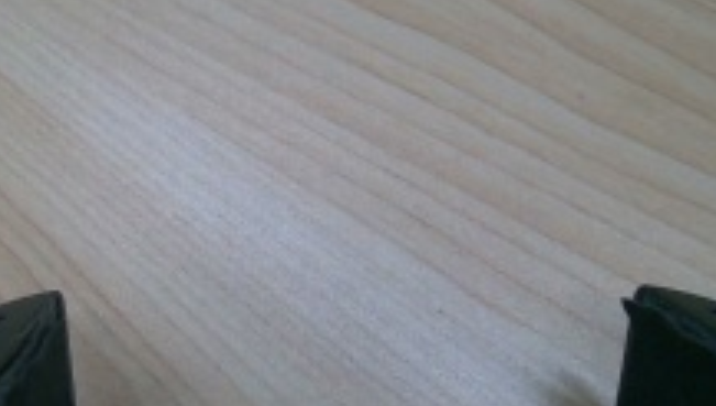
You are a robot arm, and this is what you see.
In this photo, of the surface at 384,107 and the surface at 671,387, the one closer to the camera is the surface at 671,387.
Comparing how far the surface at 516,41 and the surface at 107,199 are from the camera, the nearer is the surface at 107,199.
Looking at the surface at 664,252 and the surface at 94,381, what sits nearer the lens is the surface at 94,381.
